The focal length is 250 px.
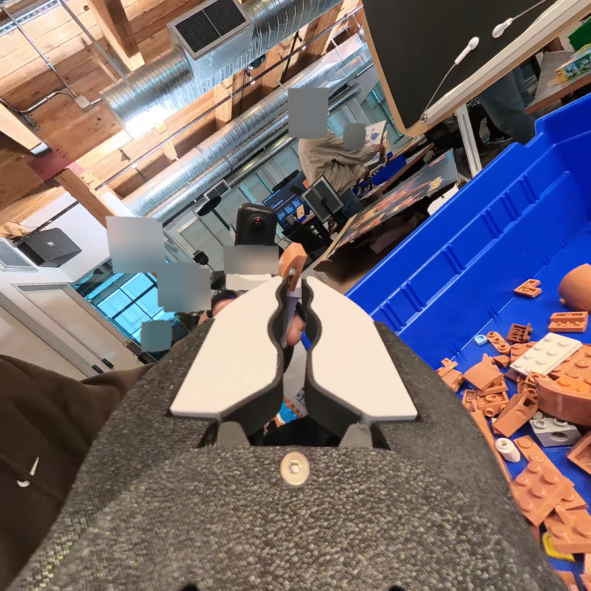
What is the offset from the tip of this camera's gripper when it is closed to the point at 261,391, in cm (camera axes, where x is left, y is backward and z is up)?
(0.9, 7.6, -3.5)

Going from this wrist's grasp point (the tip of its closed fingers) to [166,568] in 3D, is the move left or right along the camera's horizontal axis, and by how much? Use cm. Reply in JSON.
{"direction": "left", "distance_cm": 1.9}

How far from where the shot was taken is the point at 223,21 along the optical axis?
2208mm

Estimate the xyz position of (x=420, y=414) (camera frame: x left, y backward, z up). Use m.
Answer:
(-0.033, -0.065, -0.031)

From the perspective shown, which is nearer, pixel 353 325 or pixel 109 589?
pixel 109 589

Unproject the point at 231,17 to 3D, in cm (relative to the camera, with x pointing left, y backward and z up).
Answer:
(57.0, -222.5, 249.3)

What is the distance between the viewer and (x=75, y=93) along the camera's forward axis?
8.361ft

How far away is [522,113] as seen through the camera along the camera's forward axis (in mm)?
1665

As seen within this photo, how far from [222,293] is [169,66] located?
10.032 ft

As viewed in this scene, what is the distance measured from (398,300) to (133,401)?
0.189 metres

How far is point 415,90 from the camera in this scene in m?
0.394

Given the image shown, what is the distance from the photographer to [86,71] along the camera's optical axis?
2.534m

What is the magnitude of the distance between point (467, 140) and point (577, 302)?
1.100ft

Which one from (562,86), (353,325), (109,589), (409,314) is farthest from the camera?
(562,86)

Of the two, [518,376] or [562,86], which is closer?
[518,376]

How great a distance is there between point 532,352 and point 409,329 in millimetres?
74

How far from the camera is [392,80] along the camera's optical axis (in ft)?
1.373

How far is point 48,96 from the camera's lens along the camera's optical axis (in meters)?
2.421

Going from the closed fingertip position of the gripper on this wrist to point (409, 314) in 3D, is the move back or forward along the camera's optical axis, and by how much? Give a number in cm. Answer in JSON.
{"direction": "forward", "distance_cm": 6.3}

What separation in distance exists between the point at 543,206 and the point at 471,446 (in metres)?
0.256

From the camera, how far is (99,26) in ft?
7.453

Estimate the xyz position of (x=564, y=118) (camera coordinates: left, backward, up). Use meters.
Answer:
(-0.216, -0.199, 0.142)

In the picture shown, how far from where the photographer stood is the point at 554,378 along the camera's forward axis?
0.144 m

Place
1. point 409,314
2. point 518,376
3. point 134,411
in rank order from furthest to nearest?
point 409,314 → point 518,376 → point 134,411

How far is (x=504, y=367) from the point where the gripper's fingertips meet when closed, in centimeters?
16.4

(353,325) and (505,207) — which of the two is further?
(505,207)

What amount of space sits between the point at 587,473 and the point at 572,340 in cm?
7.0
